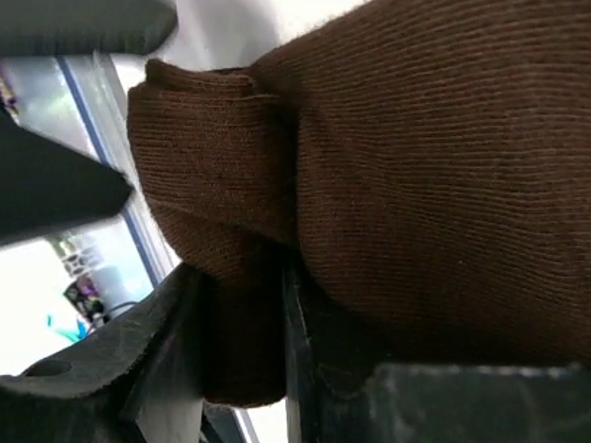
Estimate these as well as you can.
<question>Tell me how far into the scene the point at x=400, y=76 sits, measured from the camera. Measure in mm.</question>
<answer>87 millimetres</answer>
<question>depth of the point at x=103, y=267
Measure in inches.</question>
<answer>30.4 inches</answer>
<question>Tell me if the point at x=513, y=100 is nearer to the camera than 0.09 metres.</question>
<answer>yes</answer>
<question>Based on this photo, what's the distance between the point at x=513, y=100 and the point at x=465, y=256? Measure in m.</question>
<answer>0.028 metres</answer>
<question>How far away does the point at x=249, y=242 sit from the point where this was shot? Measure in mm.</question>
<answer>128 millimetres</answer>
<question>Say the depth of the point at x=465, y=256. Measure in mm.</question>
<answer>92 millimetres</answer>
